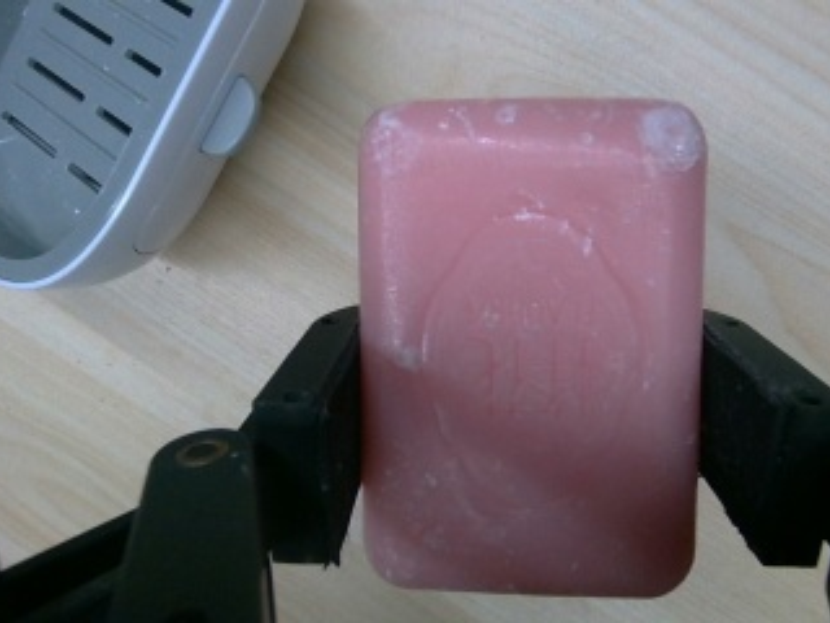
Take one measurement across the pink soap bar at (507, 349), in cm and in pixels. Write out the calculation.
True span ≈ 5.0 cm
Edge pixels: (364, 349), (699, 349)
Span in the image = 699 - 364 = 335 px
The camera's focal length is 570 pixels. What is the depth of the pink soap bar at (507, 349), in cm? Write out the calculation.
Distance from the camera = focal length · true span / span in the image = 570 · 5.0 / 335 = 8.5 cm
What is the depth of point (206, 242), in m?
0.181
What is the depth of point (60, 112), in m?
0.148
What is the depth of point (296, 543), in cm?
7.5
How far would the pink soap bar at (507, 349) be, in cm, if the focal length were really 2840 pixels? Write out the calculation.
Distance from the camera = focal length · true span / span in the image = 2840 · 5.0 / 335 = 42.4 cm
